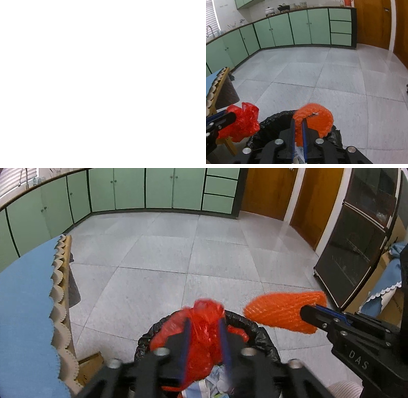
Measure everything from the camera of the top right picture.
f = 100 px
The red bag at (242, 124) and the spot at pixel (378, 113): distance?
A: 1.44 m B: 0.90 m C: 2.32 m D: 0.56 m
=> B
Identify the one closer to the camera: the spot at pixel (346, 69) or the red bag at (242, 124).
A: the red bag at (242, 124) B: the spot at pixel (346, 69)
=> A
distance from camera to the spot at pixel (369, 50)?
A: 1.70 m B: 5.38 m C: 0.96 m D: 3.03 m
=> A
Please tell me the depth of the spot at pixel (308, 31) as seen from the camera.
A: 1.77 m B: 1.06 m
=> A
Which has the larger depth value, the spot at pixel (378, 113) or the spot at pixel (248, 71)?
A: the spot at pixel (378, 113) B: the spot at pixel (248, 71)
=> B
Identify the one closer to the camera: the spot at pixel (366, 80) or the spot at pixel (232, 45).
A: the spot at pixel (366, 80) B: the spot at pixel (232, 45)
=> A
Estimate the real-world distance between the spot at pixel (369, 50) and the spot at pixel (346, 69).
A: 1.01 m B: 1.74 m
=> A
